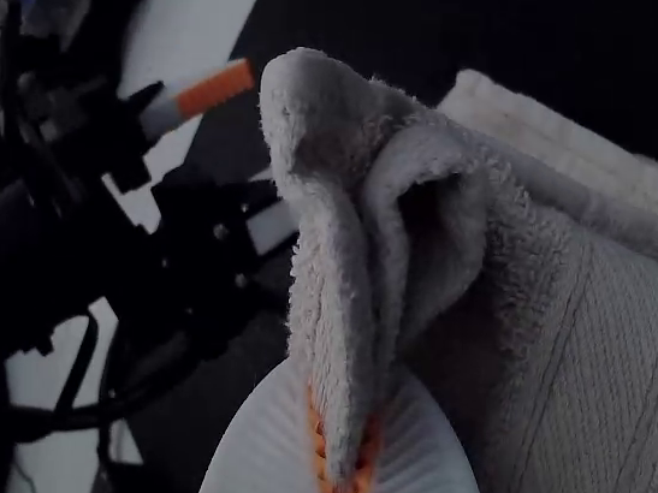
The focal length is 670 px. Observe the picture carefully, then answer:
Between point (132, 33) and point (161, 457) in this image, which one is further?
point (132, 33)

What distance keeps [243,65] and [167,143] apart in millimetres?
277

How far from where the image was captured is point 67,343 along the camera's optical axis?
0.69 meters

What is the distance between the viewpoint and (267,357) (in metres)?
0.37

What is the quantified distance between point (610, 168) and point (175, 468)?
0.36 meters

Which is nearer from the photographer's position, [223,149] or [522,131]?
[522,131]

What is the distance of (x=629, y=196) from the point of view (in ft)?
0.65

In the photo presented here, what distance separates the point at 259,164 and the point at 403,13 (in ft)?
0.46

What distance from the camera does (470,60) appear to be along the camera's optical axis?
29.4 cm

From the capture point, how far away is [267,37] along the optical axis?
0.46m

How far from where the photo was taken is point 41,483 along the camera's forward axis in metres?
0.72

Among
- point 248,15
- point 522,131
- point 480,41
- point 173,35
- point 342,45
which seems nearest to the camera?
point 522,131

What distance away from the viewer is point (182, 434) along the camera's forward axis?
43.7 cm

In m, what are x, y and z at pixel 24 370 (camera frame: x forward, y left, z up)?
(0.866, 0.447, -0.181)

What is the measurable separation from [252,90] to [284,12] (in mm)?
61

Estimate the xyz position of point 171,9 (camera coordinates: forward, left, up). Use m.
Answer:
(0.644, 0.166, 0.251)

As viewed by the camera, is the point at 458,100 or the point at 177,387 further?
the point at 177,387

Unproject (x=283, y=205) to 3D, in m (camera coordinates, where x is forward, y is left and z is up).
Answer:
(0.206, 0.014, 0.013)

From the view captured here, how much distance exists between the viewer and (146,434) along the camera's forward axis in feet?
1.58

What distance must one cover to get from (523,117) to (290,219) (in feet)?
0.29

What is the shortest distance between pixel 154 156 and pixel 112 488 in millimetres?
292

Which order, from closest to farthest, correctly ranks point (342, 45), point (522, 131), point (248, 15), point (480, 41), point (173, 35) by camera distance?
1. point (522, 131)
2. point (480, 41)
3. point (342, 45)
4. point (248, 15)
5. point (173, 35)

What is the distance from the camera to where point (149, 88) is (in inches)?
11.48
